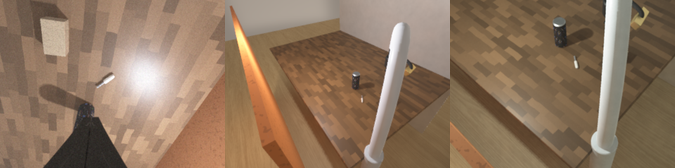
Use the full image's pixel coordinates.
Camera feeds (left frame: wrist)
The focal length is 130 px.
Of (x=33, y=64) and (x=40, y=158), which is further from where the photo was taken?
(x=40, y=158)

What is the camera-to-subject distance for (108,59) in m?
0.352

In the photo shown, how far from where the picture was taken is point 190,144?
717 mm

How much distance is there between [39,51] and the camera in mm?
330

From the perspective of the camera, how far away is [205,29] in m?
0.318

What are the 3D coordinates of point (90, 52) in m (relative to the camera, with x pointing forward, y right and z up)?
(0.339, -0.057, 0.082)

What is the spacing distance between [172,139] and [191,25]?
44.7 cm

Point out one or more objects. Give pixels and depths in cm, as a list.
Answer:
- box (55,36): 27.7 cm
- plug (106,80): 37.6 cm

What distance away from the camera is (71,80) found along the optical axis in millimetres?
384

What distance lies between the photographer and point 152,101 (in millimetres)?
444

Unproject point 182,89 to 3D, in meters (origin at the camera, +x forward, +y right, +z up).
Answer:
(0.420, 0.216, -0.016)

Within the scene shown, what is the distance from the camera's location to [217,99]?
1.950 feet

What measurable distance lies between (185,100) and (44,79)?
44.7cm

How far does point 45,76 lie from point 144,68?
281 mm

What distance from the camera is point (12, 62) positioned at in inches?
13.56

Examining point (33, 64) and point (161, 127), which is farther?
point (161, 127)

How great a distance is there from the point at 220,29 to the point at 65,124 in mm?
545
